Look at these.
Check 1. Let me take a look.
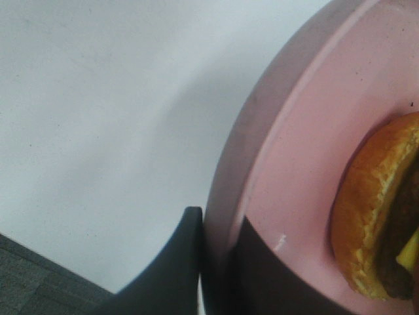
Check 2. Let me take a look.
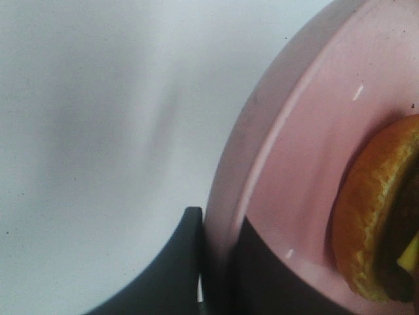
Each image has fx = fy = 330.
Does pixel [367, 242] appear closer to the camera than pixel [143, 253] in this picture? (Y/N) Y
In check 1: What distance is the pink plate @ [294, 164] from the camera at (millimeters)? It's about 131mm away.
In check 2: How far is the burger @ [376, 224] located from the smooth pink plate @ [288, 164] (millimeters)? Around 45mm.
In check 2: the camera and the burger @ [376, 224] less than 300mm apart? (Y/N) Y
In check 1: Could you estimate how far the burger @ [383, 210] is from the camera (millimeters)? It's roughly 135mm from the lens.
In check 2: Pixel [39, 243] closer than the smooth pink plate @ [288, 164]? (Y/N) N
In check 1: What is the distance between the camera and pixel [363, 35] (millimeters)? Maybe 118mm.
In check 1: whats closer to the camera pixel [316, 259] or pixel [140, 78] Pixel [316, 259] is closest.
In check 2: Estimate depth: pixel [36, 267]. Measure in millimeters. Somewhere near 191mm.
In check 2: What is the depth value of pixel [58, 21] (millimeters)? It's roughly 196mm from the lens.
